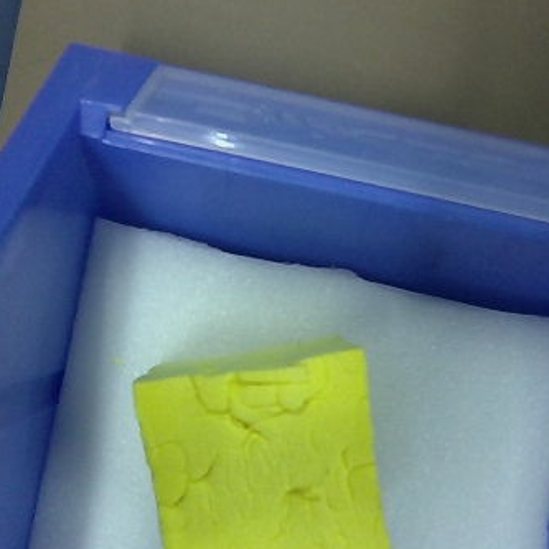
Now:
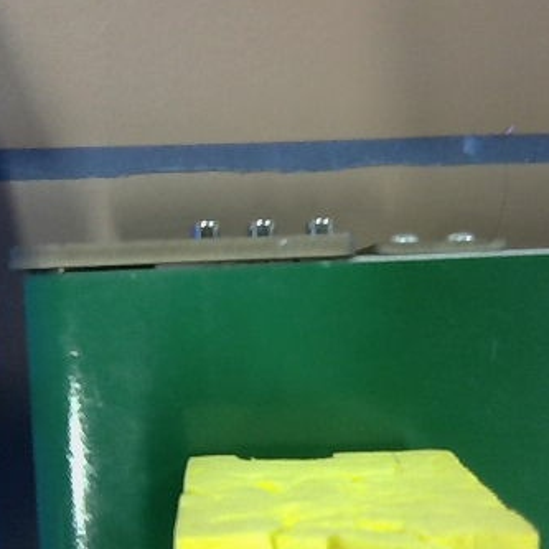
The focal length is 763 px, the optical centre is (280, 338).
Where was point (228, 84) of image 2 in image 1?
out of view
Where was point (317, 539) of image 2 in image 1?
moved
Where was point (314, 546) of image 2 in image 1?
moved
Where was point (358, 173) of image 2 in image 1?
out of view
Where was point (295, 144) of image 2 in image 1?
out of view
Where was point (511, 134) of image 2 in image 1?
out of view
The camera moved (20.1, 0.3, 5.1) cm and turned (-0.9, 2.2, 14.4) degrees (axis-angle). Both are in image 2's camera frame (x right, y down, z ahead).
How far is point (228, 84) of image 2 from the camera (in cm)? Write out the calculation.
Same point in image 1: out of view, so can't triangulate
Depth ≈ 24.2 cm
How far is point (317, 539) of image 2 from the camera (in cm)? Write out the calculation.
Same point in image 1: it moved, so can't triangulate
Depth ≈ 12.0 cm
